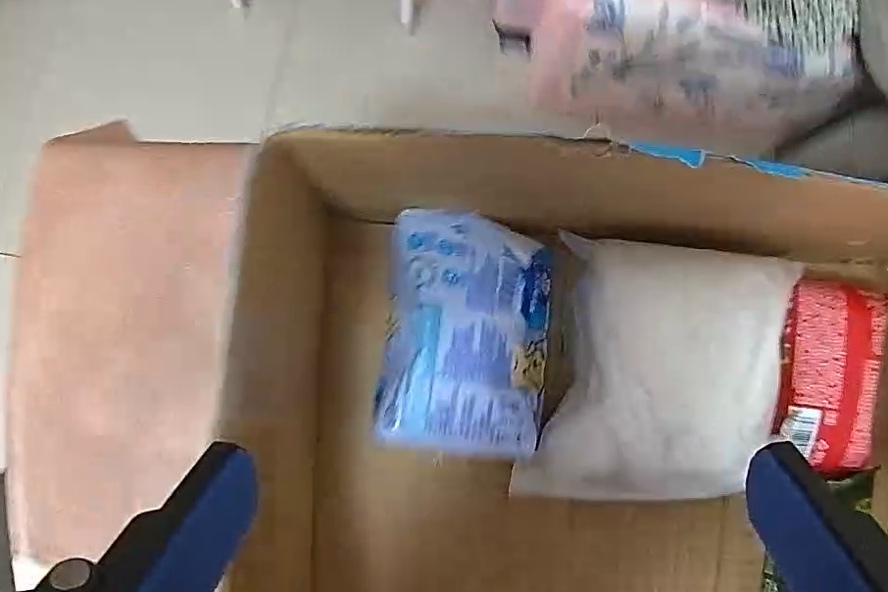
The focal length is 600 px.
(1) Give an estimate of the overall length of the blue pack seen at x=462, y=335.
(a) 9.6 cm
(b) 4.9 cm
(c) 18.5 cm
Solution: a
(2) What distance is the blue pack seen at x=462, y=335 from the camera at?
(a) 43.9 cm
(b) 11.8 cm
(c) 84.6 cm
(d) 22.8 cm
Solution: d
